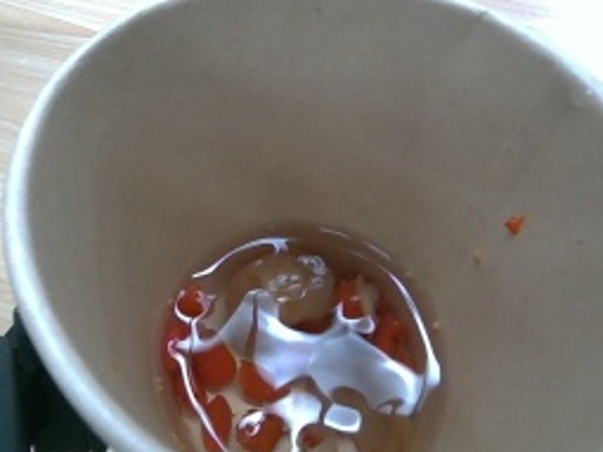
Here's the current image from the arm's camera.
Between the point at x=5, y=417 and the point at x=131, y=5, the one that comes first in depth is the point at x=5, y=417.
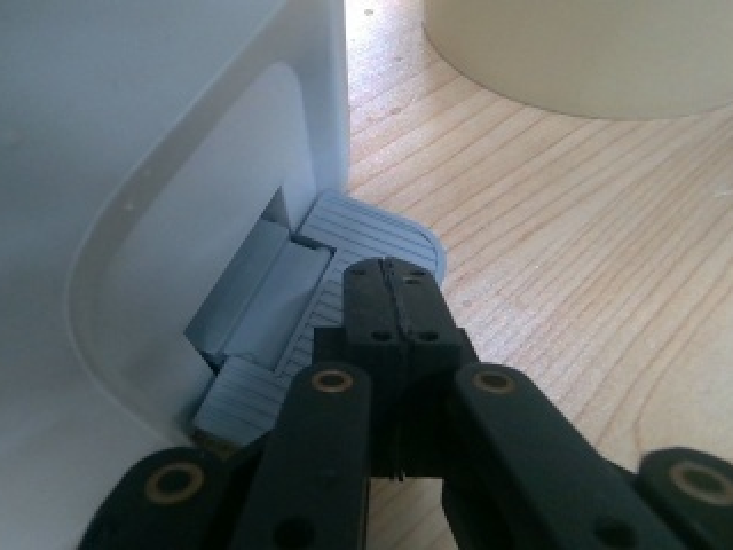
Between the point at x=200, y=287 and the point at x=635, y=271, the one that comes first in depth is the point at x=200, y=287.
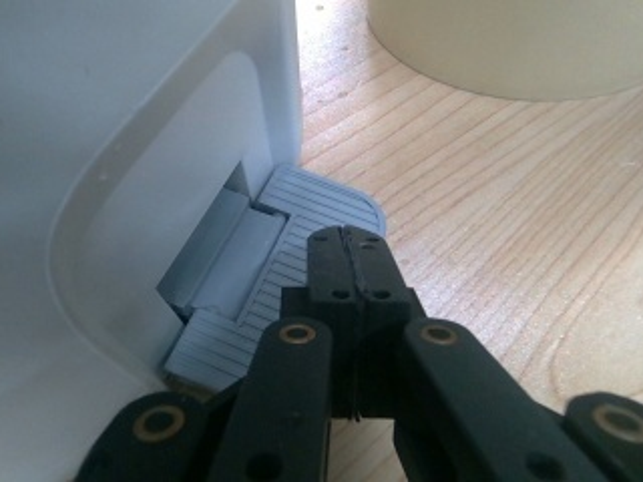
Between the point at x=139, y=384 and the grey pedal at x=284, y=262, the one that comes first in depth is the point at x=139, y=384.
